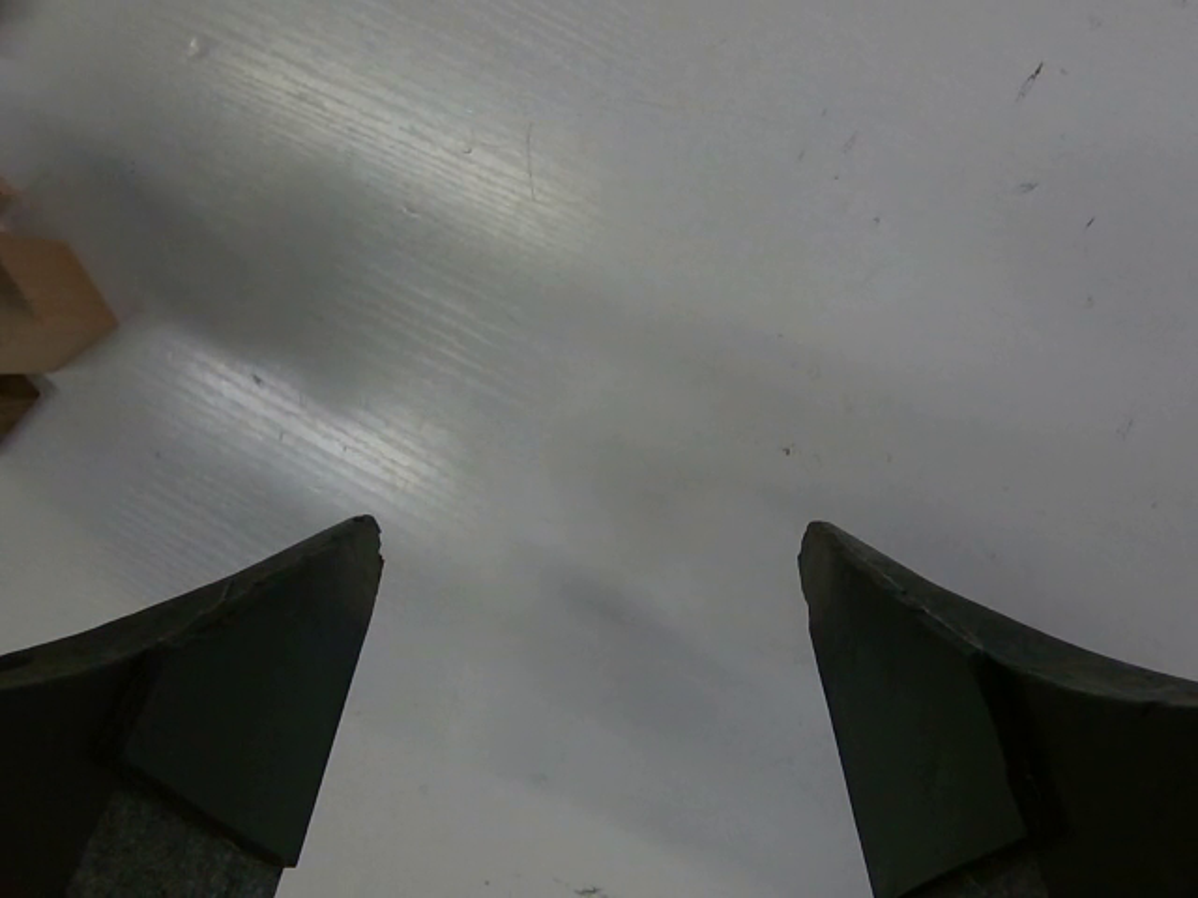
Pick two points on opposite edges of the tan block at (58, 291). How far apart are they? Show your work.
Actual size ≈ 3.8 cm
Edge pixels: (58, 242), (58, 367)
Apparent size = 367 - 242 = 125 px
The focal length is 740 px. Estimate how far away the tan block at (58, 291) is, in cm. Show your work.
Distance from the camera = focal length × actual size / apparent size = 740 × 3.8 / 125 = 22.5 cm
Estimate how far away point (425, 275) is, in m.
0.22
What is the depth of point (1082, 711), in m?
0.06
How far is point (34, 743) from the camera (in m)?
0.06
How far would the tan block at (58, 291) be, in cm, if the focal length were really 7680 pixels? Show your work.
Distance from the camera = focal length × actual size / apparent size = 7680 × 3.8 / 125 = 233.5 cm
